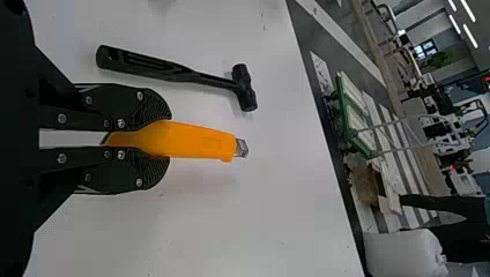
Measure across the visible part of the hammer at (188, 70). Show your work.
Real size ≈ 19.3 cm
Endpoints: (103, 45), (253, 90)
Size in pixels = √((253 − 103)² + (90 − 45)²) = 157 px
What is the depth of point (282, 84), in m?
0.489
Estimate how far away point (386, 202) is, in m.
2.492
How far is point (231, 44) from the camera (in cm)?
40.8
